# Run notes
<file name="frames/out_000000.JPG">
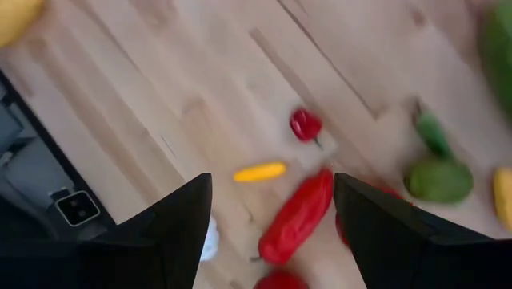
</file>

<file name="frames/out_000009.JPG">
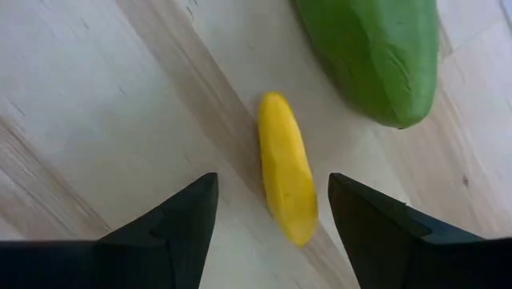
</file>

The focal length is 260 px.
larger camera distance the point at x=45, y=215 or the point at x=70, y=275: the point at x=45, y=215
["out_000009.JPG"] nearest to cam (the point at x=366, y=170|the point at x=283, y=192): the point at x=283, y=192
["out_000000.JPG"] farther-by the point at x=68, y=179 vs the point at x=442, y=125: 150 mm
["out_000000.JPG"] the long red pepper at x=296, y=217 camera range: 267 mm
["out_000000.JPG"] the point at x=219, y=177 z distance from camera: 319 mm
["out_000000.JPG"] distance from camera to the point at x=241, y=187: 312 mm
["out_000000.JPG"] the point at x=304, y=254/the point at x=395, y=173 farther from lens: the point at x=304, y=254
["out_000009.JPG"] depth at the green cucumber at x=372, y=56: 85 mm
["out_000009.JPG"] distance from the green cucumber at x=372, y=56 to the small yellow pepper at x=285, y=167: 49 mm
